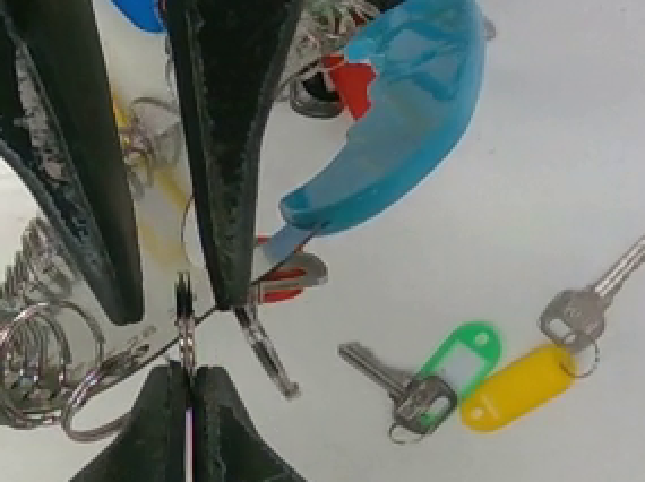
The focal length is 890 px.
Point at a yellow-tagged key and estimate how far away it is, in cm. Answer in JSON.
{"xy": [523, 381], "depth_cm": 34.5}
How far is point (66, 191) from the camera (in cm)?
10.8
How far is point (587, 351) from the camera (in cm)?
34.4
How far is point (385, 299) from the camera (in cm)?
33.2
